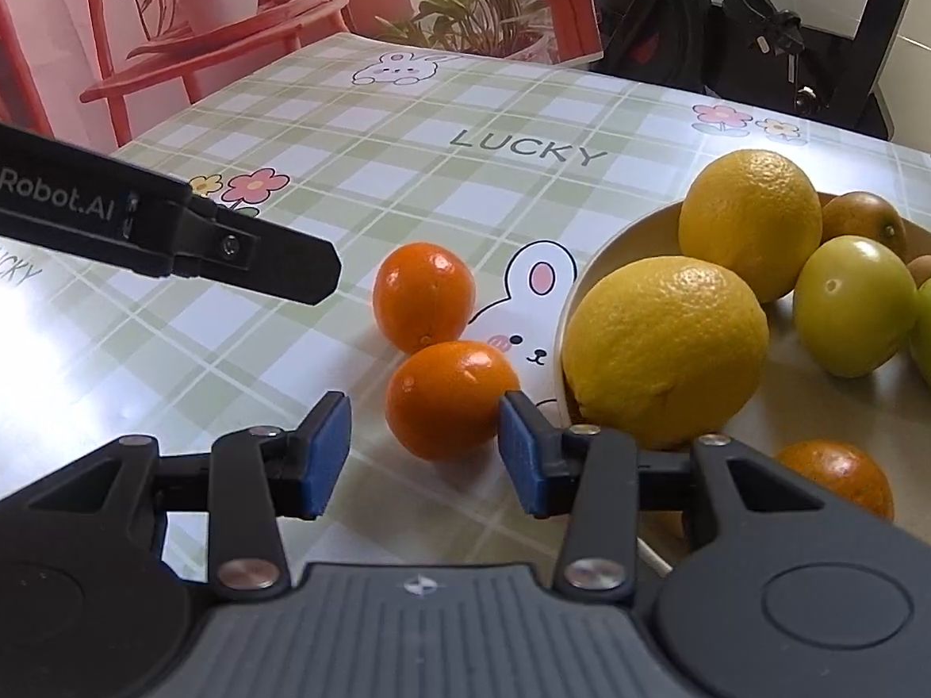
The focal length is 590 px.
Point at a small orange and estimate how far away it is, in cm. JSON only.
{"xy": [443, 396], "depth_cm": 14.1}
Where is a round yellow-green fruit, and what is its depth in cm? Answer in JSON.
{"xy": [663, 350], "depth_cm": 13.6}
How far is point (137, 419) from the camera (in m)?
0.206
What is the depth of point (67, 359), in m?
0.238
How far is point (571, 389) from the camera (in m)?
0.158
